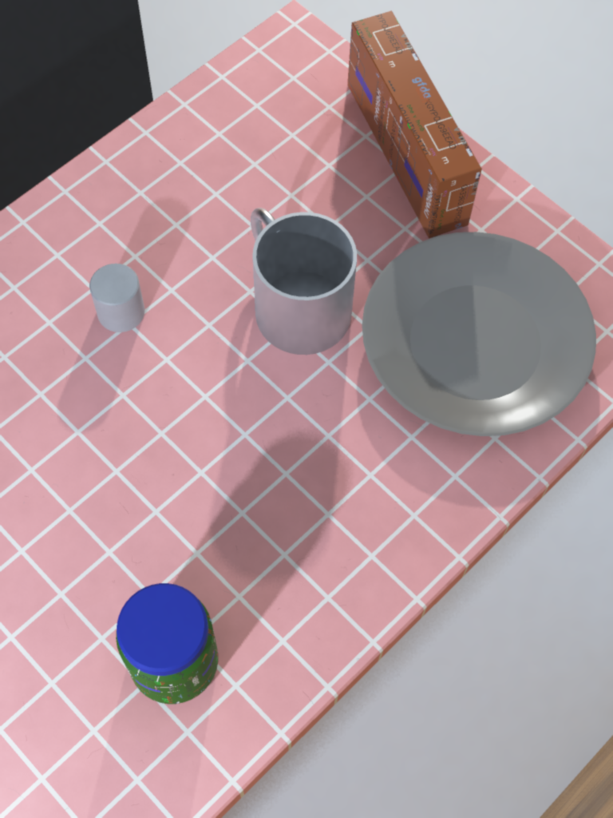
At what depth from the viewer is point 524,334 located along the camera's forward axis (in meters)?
1.022

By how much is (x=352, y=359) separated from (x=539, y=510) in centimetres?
72.9

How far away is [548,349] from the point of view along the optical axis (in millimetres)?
1013

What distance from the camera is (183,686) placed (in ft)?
2.742

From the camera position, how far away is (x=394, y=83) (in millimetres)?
1038

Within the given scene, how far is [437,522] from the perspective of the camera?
950mm

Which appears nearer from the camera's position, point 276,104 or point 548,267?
point 548,267

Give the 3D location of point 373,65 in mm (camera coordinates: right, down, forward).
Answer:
(60, -307, 1053)

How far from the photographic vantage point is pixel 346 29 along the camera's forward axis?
6.689 feet

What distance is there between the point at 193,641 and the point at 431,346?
35.2 centimetres

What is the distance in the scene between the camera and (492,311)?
1.032 meters

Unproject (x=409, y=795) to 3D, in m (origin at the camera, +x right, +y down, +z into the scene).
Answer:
(0.130, 0.488, 1.487)

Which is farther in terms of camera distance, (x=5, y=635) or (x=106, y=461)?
(x=106, y=461)

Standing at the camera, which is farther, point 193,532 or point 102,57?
point 102,57

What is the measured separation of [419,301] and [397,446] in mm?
138

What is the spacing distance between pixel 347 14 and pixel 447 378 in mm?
1243

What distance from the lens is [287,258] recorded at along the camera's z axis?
1.022 metres
